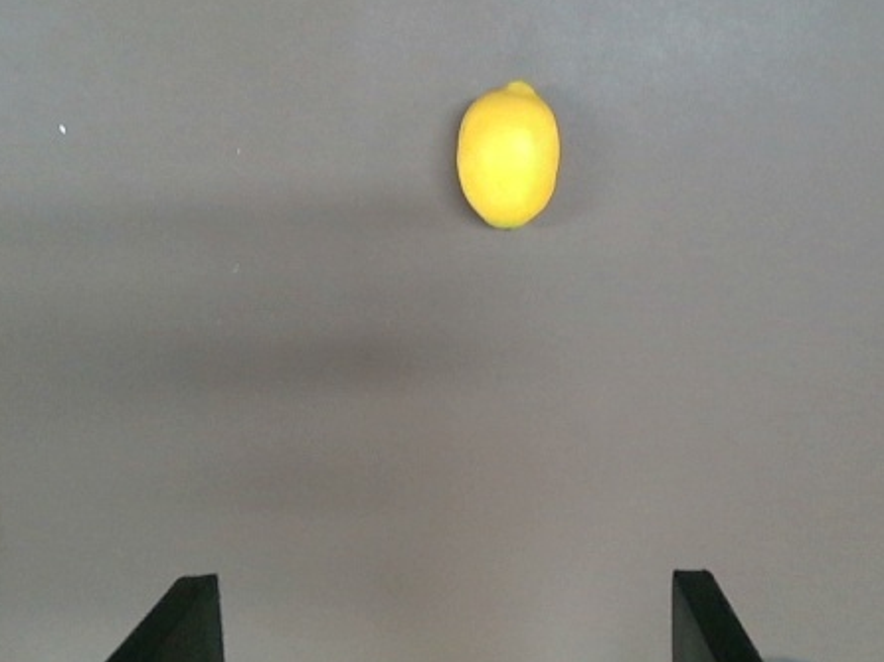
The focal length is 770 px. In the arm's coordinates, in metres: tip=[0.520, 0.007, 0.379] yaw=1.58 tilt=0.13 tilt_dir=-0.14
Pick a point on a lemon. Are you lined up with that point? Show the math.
Lemon: pixel (507, 137)
Where the gripper would land: (486, 260)
Offset right in the picture: about 0.015 m
Offset up in the picture: about 0.086 m
Picture right, in the arm's axes = (cos(yaw), sin(yaw)) = (cos(1.58), sin(1.58)) = (-0.009, 1.000)
Picture up, in the arm's axes = (-sin(yaw), cos(yaw)) = (-1.000, -0.009)
Move = offset right * picture right + offset up * picture up = 0.015 * (-0.009, 1.000) + 0.086 * (-1.000, -0.009) = (-0.086, 0.014) m
Target = tip + move = (0.520, 0.007) + (-0.086, 0.014) = (0.434, 0.021) m
Length of the move = sqrt((-0.086)^2 + 0.014^2) = 0.087 m
Lined up (within 0.02 m)? 0.087 >= 0.02, so no
